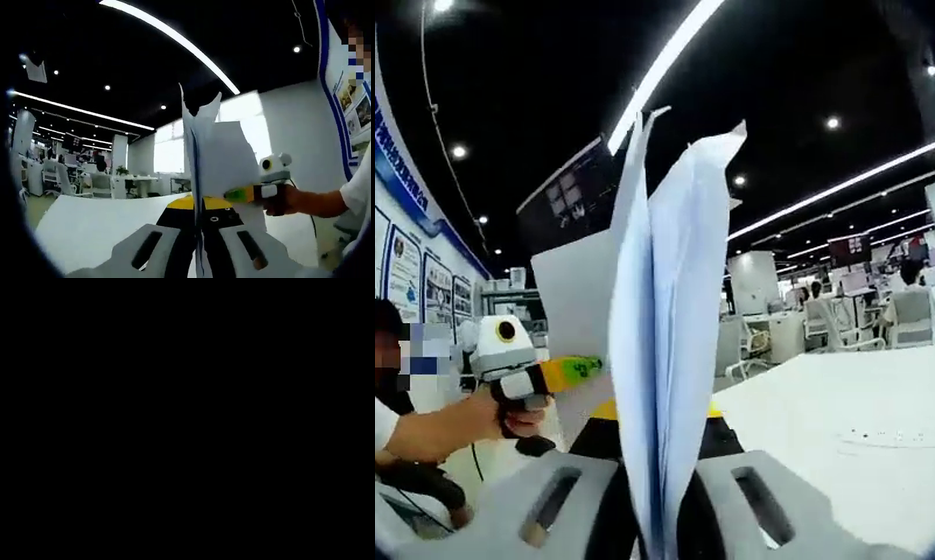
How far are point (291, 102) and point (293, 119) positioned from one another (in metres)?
0.356

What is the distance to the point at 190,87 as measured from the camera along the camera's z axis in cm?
286.2

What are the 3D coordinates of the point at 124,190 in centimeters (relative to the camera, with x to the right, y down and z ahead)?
(-180.0, 127.4, 248.1)

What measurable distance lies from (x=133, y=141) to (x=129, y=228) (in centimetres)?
720.3

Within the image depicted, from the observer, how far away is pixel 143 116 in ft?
13.869

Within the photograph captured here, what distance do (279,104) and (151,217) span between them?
2.736m

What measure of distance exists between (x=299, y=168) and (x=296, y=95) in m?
1.478

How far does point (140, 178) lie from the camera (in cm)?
295.5

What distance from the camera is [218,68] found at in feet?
5.664

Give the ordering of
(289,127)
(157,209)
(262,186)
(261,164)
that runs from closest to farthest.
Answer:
(262,186) < (261,164) < (157,209) < (289,127)

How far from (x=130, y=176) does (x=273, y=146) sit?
3715 millimetres

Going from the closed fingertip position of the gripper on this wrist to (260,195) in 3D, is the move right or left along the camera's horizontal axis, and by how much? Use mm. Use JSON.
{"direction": "right", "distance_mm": 116}

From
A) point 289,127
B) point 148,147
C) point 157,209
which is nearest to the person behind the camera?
point 157,209

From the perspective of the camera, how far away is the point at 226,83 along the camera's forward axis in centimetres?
208.4

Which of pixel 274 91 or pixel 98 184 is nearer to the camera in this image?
pixel 98 184

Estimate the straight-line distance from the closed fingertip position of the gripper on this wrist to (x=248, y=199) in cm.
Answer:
11.0

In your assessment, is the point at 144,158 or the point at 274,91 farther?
the point at 144,158

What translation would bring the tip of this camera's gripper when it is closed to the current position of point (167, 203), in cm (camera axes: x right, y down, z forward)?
(-22.6, 45.4, 73.1)

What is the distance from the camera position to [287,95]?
1.925 m

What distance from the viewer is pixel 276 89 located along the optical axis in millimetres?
2111

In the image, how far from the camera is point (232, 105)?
2.857 m

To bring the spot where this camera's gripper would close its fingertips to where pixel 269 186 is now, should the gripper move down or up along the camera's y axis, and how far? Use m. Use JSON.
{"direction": "down", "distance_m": 0.032}

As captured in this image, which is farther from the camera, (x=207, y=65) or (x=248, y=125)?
(x=248, y=125)

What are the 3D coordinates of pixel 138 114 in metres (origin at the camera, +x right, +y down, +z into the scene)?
(-2.147, -0.901, 4.058)

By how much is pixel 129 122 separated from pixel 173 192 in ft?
8.944

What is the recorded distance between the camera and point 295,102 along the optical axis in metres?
1.777

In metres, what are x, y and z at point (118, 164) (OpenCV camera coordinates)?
(-3.698, 1.162, 4.784)
